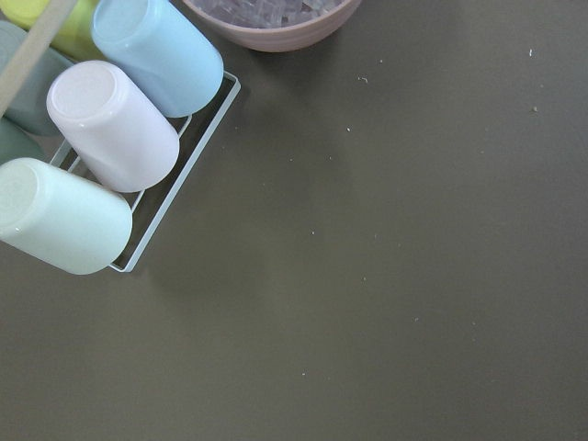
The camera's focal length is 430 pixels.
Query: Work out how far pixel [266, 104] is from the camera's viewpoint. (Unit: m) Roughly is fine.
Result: About 0.44 meters.
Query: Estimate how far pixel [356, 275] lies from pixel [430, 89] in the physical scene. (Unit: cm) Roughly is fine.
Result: The distance is about 20 centimeters.
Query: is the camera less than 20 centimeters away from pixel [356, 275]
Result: nope
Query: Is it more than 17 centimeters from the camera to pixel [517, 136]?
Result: yep
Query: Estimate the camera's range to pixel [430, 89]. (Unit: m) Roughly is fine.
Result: Somewhere near 0.43 meters.
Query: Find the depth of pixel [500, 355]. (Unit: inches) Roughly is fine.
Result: That's 15 inches.
